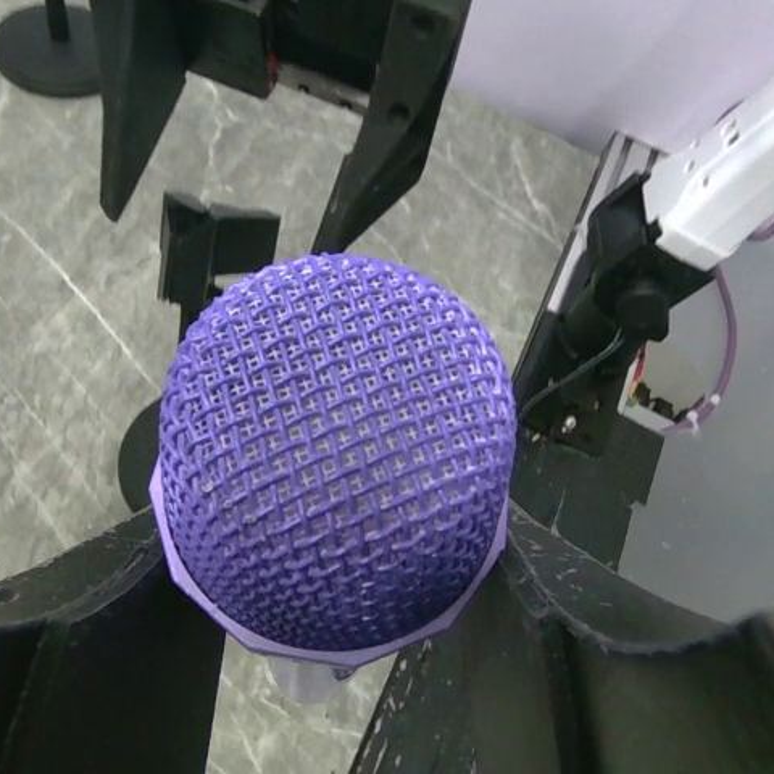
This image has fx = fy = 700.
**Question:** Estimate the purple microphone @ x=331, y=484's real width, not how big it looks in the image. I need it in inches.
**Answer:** Just about 1.7 inches.

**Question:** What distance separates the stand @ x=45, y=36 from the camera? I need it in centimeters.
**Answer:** About 60.9 centimeters from the camera.

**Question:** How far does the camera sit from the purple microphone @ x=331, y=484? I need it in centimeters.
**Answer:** 8.1 centimeters, roughly.

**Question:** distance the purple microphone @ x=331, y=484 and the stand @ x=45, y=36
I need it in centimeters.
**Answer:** 68.3 centimeters

